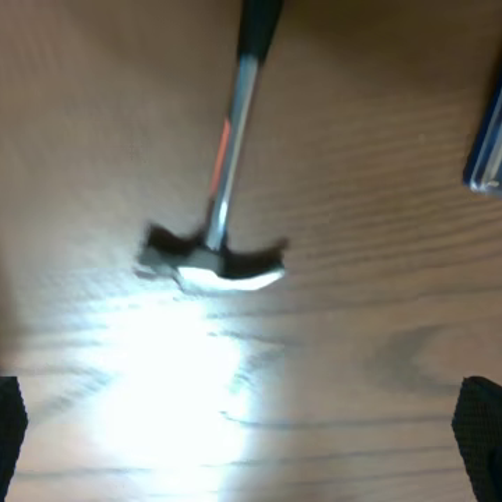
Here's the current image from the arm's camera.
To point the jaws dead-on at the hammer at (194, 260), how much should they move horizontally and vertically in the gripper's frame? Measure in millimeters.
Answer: Left 20mm and down 23mm.
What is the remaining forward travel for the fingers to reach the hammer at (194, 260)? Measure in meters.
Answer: 0.121m.
